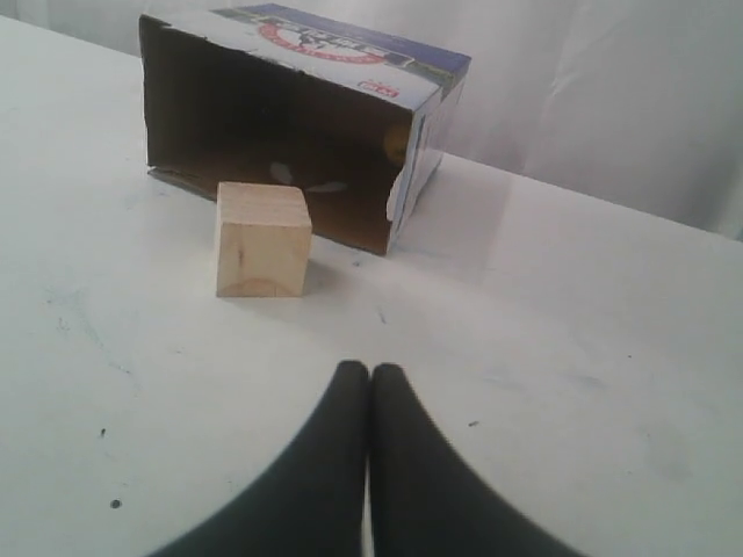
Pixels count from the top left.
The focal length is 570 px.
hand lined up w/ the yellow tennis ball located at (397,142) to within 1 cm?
nope
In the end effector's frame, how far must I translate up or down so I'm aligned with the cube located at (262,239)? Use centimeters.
It's 5.1 cm down.
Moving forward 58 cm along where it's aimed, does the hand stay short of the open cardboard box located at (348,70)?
nope
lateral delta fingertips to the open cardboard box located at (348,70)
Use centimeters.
Probably 1.2 cm to the left.
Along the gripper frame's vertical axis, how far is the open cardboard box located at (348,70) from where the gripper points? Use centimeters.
Move 5.0 cm up.
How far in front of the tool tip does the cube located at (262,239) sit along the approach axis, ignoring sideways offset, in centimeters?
About 25.8 cm.
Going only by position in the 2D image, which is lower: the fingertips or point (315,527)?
In the 2D image, point (315,527) appears lower than the fingertips.
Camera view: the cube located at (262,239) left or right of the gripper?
Hmm, left.
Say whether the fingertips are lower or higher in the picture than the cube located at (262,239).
The fingertips are lower in the picture.
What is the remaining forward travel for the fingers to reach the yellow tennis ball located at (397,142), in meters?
Close to 0.330 m.
